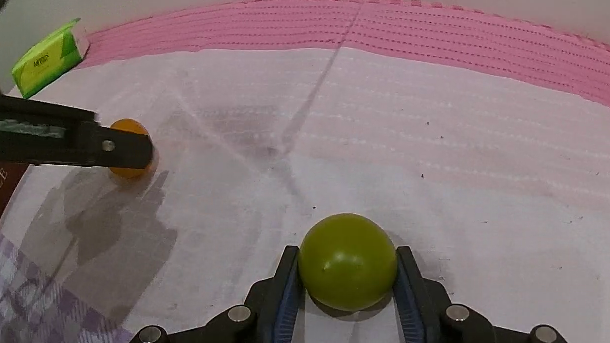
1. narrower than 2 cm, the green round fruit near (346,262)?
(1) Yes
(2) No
2
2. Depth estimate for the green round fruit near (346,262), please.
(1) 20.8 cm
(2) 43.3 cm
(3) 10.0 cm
3
